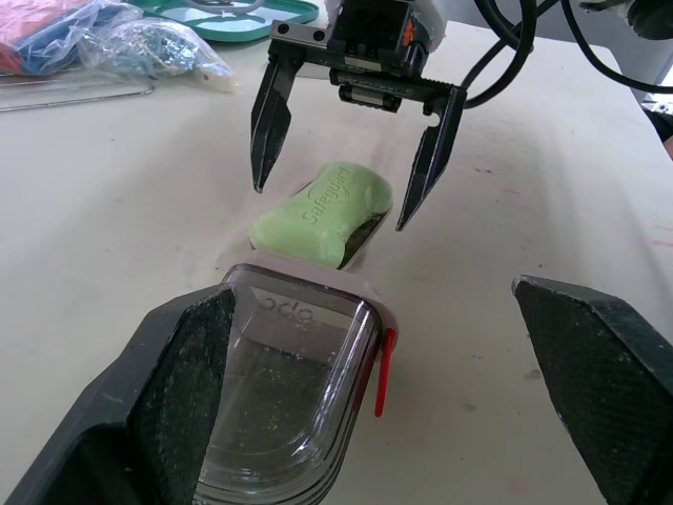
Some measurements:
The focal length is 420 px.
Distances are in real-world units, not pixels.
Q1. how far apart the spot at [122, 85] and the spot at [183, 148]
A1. 5.6 inches

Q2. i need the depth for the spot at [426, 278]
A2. 8.7 inches

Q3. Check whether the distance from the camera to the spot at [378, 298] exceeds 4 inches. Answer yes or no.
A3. yes

